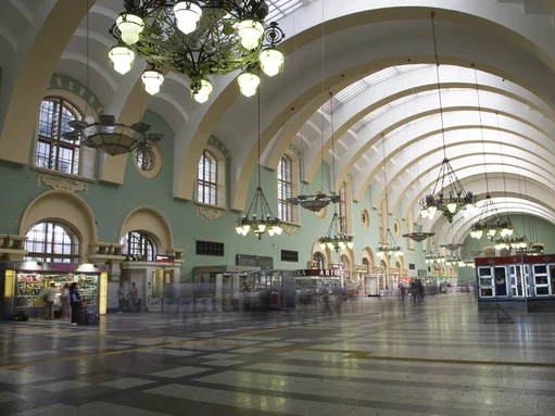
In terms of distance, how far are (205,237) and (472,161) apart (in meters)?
26.9

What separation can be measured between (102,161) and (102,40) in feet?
15.4

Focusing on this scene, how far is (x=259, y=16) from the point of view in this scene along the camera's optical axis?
22.6 feet

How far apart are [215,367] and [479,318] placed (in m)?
9.65

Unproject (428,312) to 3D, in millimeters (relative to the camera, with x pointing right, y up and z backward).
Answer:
(5477, -3779, -17115)

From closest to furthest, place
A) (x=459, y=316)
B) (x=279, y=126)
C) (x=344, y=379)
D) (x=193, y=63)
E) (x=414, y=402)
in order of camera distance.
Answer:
(x=414, y=402)
(x=344, y=379)
(x=193, y=63)
(x=459, y=316)
(x=279, y=126)

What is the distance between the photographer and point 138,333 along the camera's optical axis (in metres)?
11.0

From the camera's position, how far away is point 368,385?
4.86m

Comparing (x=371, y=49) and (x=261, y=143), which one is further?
(x=261, y=143)

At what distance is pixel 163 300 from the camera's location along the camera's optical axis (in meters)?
19.1

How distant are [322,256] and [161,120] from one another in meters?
15.9

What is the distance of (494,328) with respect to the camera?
410 inches

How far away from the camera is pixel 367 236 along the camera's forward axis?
1517 inches

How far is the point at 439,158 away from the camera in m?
39.8

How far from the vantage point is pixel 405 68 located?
82.6 feet

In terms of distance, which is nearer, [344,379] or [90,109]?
[344,379]

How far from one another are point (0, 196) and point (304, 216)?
19.2 m

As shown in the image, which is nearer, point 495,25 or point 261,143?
point 495,25

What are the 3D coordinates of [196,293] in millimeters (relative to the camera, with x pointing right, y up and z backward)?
(-3067, -3237, -18065)

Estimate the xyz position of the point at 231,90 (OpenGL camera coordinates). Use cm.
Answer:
(-196, 505, -2056)

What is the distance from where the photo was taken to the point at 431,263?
53767 mm

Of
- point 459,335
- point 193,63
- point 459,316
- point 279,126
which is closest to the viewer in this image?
point 193,63

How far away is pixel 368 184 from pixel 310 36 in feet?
71.7
